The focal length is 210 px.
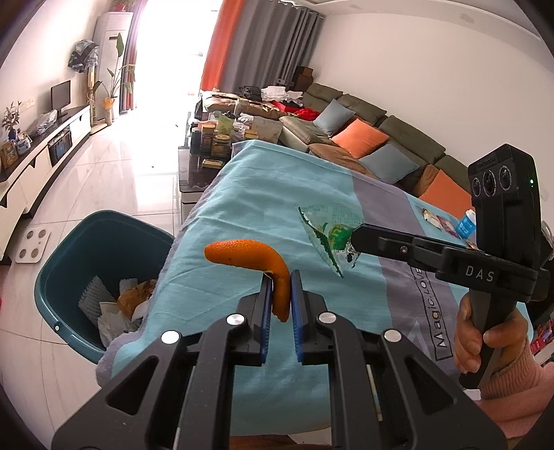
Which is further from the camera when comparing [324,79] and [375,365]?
[324,79]

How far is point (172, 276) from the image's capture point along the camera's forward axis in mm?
167

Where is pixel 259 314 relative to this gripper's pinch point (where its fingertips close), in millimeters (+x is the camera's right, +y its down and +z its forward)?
(-9, 6, -42)

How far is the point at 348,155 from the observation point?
1.79m

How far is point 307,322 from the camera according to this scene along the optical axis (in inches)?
3.26

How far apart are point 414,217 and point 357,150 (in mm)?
1635

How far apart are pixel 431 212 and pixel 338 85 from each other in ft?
9.75

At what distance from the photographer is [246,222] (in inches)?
9.35

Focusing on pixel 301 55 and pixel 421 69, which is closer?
pixel 421 69

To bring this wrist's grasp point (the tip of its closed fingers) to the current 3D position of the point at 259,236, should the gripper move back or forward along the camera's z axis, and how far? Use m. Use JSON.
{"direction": "forward", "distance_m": 0.095}

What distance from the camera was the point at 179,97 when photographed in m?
2.96

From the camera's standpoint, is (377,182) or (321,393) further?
(377,182)

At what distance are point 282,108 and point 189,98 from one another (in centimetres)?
181.7

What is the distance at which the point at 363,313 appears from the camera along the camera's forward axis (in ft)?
0.60

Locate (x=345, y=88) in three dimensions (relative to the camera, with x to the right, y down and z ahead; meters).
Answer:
(0.937, -1.908, 2.478)

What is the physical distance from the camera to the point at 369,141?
5.890ft

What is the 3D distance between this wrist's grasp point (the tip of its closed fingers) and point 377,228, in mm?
83

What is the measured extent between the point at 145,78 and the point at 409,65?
12.754 ft

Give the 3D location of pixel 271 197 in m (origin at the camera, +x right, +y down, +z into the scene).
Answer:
(-0.010, -0.034, 0.286)

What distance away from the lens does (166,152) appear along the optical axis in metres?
1.78

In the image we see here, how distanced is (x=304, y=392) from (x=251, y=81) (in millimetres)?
3966

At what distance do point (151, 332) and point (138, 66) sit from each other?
3.96 meters

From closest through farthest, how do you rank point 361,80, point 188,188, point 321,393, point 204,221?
1. point 321,393
2. point 204,221
3. point 188,188
4. point 361,80

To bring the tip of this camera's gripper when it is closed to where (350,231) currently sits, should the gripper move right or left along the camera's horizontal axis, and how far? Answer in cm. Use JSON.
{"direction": "right", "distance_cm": 5.5}

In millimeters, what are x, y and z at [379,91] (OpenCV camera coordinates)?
(1207, -1586, 2001)

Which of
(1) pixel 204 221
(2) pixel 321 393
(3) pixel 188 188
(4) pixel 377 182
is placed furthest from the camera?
(3) pixel 188 188

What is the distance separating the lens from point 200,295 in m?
0.16
